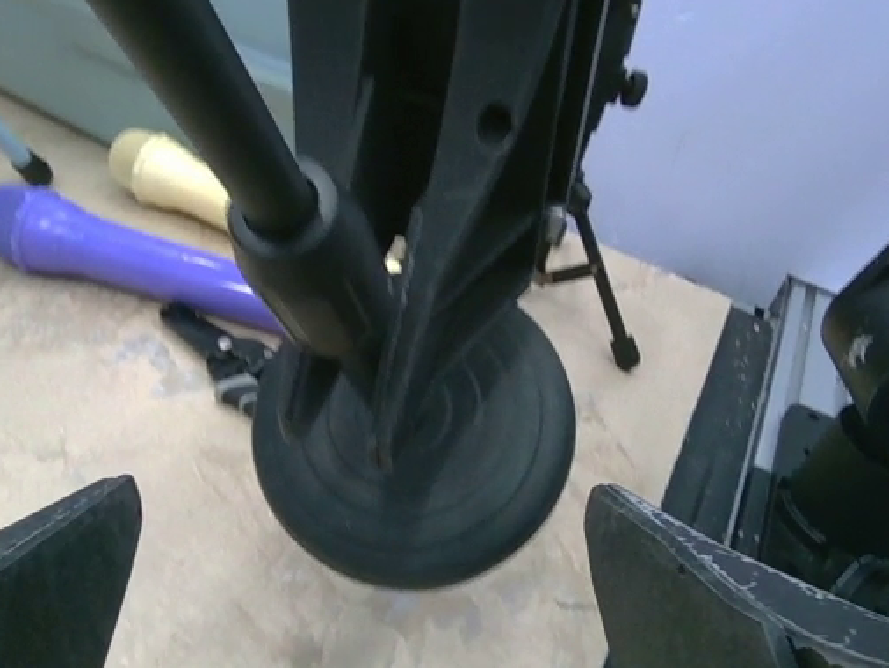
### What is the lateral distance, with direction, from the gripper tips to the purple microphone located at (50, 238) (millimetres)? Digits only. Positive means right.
-191

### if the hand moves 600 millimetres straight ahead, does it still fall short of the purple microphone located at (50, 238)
No

